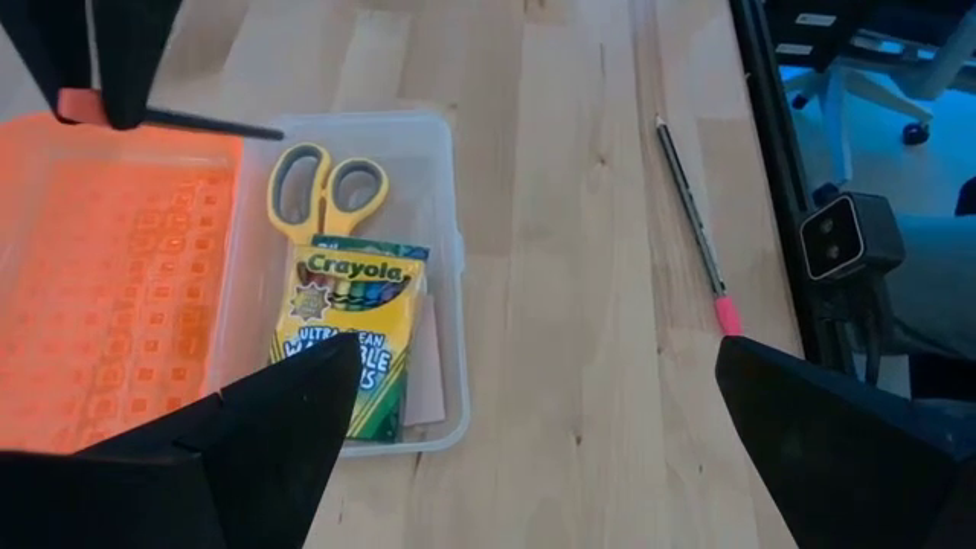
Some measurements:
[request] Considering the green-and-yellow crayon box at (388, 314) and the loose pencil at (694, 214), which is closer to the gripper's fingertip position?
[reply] green-and-yellow crayon box
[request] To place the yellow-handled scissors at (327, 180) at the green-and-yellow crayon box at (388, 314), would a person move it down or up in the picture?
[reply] down
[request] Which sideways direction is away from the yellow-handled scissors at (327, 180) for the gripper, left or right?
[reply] right
